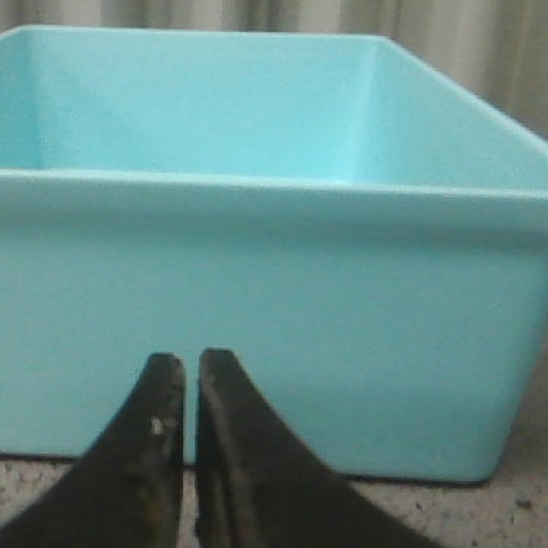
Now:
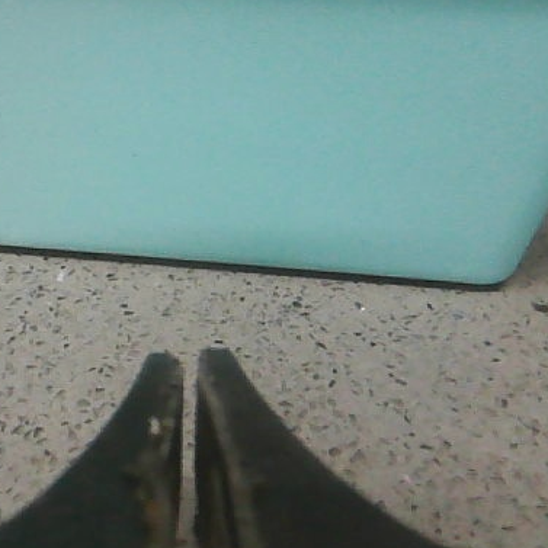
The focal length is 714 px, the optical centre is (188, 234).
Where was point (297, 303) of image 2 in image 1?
hidden
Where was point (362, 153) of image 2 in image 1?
[343, 366]
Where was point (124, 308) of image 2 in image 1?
hidden
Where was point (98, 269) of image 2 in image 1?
hidden
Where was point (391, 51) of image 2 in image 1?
[360, 283]
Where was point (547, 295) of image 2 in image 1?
[528, 491]
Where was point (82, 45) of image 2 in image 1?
[93, 282]
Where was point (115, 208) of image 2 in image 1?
hidden
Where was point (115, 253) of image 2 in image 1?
hidden
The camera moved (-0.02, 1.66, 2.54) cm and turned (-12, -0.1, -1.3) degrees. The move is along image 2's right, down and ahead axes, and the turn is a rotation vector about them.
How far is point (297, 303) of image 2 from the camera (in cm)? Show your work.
Same point in image 1: hidden, so can't triangulate
Estimated depth ~ 21.3 cm
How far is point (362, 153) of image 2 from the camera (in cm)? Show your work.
Same point in image 1: (343, 366)
Lens distortion: small
With the camera's turn undone = (343, 366) rotated by (12, 0.1, 1.3) degrees = (340, 218)
Shift in y = 218 - 153 = 65 px
Pixels from centre = 218 - 234 = -16 px
Depth = (focal length * move down - pixels from centre * move ahead) / shift = (714 * 1.66 - (-16) * 2.54) / 65 = (1185.24 - (-40.64)) / 65 = 1225.88 / 65 = 18.9 cm
